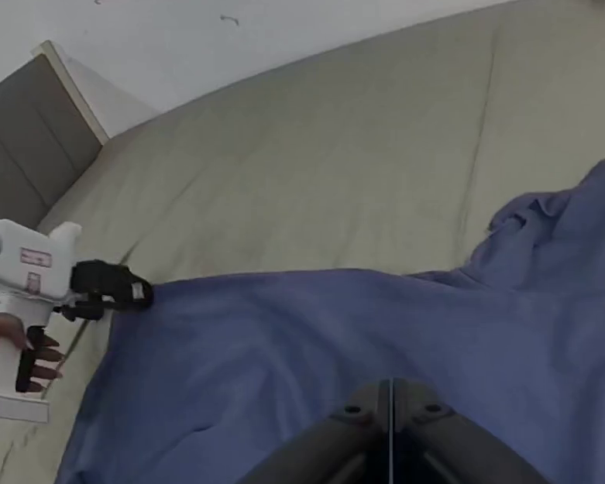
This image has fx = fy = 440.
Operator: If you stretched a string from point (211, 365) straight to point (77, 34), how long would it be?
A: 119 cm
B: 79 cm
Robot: A: 119 cm
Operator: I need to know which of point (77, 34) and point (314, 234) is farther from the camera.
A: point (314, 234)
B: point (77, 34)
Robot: B: point (77, 34)
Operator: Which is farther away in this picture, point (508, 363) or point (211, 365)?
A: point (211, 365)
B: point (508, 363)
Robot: A: point (211, 365)
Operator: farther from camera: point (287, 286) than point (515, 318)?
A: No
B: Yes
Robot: B: Yes
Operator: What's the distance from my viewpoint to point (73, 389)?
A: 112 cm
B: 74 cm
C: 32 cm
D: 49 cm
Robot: D: 49 cm
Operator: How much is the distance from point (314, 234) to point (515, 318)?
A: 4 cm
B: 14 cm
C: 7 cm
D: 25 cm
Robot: D: 25 cm
